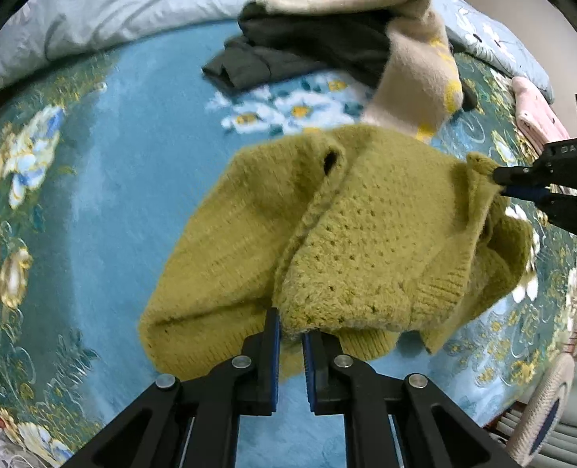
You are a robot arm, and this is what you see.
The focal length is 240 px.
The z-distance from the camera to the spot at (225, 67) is 246 millimeters.
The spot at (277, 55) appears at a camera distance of 259 millimeters.
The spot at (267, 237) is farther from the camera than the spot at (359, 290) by 49 millimeters.
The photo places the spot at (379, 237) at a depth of 117 millimeters.
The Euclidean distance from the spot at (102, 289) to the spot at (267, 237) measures 209 millimeters.
